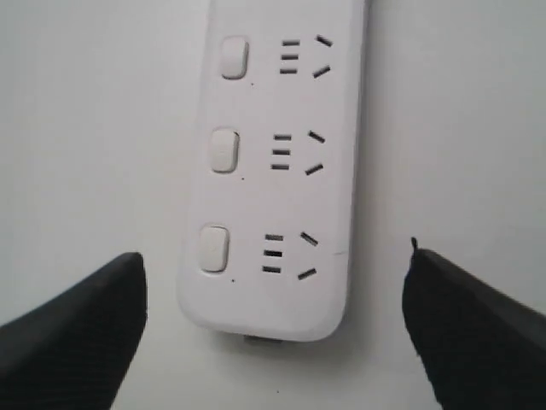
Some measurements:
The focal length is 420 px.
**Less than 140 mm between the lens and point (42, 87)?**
No.

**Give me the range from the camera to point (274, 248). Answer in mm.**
165 mm.

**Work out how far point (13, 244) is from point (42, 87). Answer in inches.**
3.6 in.

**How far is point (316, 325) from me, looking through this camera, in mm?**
156 mm.

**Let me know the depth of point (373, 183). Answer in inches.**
7.6 in.

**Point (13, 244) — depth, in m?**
0.235 m.

